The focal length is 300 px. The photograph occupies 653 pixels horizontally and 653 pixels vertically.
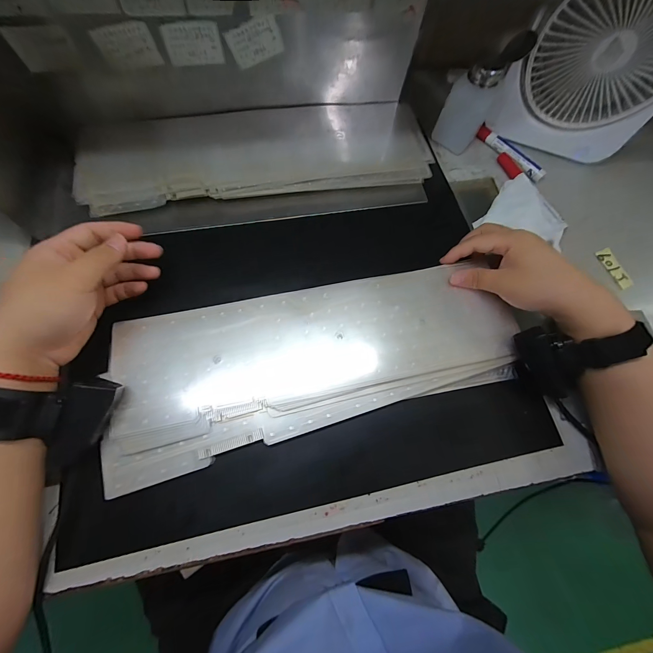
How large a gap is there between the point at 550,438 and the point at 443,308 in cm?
17.4

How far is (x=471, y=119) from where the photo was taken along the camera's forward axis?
40.9 cm

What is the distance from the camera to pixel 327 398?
0.964 feet

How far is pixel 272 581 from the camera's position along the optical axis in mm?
395

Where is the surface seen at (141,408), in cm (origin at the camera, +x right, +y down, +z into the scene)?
(-17.0, 7.6, 27.4)

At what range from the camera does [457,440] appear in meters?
0.298

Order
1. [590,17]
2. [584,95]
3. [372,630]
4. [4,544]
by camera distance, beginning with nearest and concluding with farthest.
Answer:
[4,544] < [372,630] < [590,17] < [584,95]

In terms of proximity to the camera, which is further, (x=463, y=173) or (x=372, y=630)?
(x=463, y=173)

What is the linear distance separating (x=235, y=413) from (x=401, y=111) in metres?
0.459

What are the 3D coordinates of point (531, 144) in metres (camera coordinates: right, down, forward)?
(0.307, -0.273, 0.446)

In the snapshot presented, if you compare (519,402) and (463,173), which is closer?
(519,402)

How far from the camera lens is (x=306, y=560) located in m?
0.403

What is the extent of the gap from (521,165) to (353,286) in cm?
32.9

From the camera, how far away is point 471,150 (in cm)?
44.4

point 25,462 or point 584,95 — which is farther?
point 584,95

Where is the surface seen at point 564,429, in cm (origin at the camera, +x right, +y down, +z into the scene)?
(25.1, 10.8, 31.5)

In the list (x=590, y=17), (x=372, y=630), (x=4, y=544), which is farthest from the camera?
(x=590, y=17)

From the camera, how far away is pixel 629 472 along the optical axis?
11.15 inches

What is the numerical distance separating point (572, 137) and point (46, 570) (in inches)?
30.04

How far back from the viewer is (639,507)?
0.904ft

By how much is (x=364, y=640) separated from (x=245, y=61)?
2.088ft

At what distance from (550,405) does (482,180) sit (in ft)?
1.039

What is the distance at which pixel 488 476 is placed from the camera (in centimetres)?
29.5
